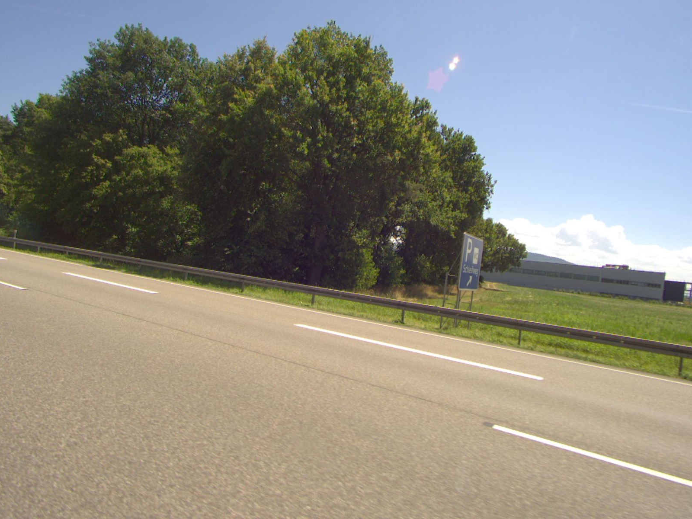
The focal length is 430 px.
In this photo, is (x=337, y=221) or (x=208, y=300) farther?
(x=337, y=221)

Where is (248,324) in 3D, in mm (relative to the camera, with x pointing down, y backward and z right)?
(1496, -10118, -2341)

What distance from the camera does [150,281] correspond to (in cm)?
1965

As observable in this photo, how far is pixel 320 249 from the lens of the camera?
29573 millimetres

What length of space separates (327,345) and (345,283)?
2163 cm

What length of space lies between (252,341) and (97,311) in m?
3.77

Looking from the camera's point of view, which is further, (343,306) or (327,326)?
(343,306)

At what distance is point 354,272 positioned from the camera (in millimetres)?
31270

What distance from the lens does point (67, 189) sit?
136ft

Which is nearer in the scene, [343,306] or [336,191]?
[343,306]

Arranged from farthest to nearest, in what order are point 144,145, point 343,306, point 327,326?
point 144,145, point 343,306, point 327,326

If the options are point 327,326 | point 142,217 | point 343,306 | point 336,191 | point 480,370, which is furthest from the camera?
point 142,217

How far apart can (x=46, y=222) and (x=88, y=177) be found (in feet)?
34.5

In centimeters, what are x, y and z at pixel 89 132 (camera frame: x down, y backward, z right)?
(-1040, -3652, -2186)

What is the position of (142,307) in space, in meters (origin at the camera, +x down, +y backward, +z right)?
(1.17, -10.64, -5.12)

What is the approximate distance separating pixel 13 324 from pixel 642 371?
14032mm

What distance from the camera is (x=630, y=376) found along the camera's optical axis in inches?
393

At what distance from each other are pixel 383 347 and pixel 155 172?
2802 centimetres

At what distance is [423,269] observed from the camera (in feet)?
173

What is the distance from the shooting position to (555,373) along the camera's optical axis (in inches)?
351

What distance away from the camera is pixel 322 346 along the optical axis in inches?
332

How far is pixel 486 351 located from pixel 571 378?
8.23 ft

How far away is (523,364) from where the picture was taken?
9.64 m
